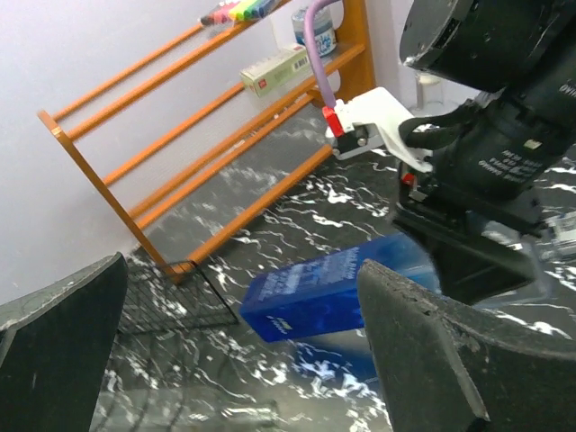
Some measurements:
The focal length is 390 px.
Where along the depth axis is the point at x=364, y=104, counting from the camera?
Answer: 27.7 centimetres
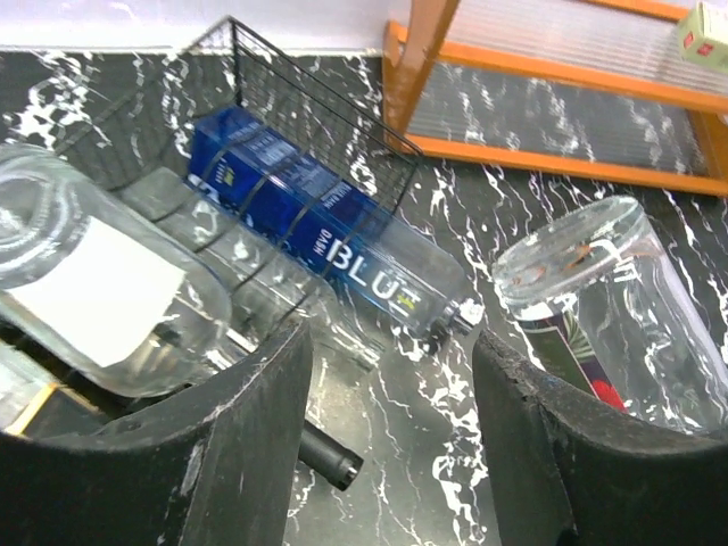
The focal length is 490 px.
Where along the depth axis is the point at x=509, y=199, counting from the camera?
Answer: 58.4 centimetres
